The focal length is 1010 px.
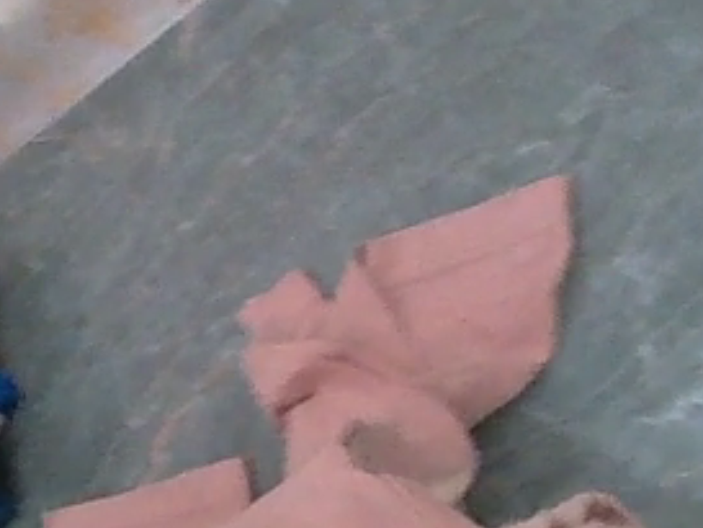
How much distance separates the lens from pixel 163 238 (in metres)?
0.649

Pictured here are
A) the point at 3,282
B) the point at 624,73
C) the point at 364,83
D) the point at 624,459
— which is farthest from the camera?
the point at 3,282

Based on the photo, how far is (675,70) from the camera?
0.495 meters

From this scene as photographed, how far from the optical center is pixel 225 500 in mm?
557

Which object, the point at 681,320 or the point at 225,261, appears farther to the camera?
the point at 225,261

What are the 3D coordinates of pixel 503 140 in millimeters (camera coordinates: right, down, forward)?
(75, -61, 534)

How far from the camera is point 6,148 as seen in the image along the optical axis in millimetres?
765

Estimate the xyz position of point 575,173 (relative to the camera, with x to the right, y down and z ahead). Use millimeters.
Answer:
(105, -42, 508)

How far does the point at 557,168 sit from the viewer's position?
514 millimetres

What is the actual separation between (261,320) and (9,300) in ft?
0.801

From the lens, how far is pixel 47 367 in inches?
26.75

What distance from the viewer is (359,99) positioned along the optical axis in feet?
1.939

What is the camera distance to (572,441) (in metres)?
0.473

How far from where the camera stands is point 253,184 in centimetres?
61.8

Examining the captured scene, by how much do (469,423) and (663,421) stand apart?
0.090 metres

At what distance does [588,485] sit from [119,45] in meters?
0.447

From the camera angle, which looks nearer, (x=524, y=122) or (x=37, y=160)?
(x=524, y=122)

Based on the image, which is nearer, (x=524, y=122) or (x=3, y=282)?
(x=524, y=122)

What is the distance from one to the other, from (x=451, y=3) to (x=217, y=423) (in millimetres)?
267

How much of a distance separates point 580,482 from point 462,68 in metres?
0.227

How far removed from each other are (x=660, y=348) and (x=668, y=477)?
57mm

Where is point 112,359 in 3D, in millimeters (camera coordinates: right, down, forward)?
(-158, 62, 647)

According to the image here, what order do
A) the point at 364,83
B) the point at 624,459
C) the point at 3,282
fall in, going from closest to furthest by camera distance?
the point at 624,459 < the point at 364,83 < the point at 3,282
